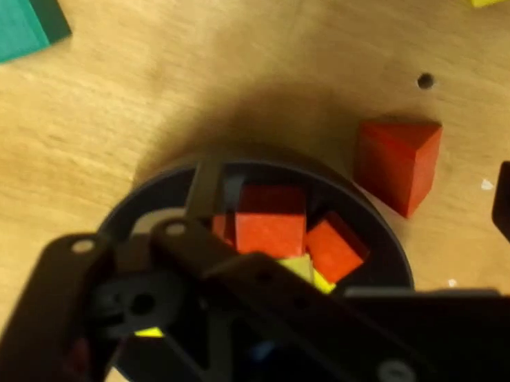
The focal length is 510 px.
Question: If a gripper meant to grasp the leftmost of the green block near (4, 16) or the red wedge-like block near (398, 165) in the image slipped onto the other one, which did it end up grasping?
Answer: the red wedge-like block

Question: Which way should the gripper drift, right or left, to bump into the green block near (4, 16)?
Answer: left

